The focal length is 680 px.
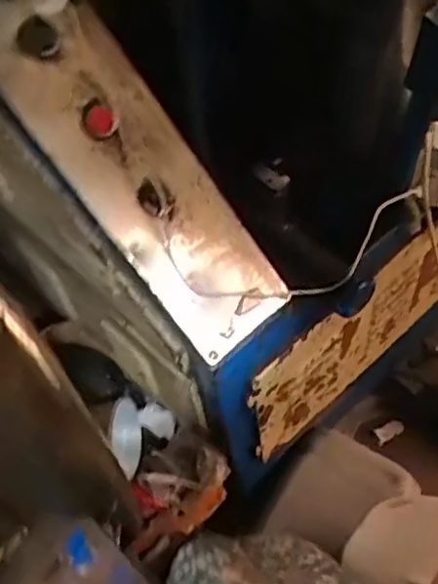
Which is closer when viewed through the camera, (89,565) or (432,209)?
(89,565)

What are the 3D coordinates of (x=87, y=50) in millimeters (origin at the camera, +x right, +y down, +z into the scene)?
(-124, -228, 696)

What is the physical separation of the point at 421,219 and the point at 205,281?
32.4 cm

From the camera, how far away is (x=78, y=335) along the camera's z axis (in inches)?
43.23

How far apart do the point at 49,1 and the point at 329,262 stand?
42.6cm

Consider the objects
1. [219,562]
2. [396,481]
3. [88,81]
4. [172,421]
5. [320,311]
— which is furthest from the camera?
[396,481]

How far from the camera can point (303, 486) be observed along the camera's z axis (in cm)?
113.7

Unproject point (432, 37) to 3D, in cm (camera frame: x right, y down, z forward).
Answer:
(19.3, -22.8, 63.2)

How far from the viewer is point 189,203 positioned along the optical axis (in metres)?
0.75

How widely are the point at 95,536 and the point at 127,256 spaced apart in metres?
0.28

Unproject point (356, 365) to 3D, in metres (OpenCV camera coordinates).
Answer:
(0.221, 0.117, 1.081)

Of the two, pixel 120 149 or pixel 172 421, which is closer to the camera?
pixel 120 149

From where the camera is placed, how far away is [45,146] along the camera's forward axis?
69.8cm

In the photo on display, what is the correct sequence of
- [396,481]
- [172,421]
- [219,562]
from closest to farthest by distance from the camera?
[219,562] < [172,421] < [396,481]

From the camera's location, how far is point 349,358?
103.8cm

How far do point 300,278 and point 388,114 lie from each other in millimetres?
248

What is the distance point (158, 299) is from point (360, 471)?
0.60 meters

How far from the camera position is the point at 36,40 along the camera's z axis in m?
0.69

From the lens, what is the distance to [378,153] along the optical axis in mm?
998

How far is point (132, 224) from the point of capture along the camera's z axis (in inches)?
28.47

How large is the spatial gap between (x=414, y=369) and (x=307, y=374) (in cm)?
54.4

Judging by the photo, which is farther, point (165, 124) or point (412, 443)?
point (412, 443)

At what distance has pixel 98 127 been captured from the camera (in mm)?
714
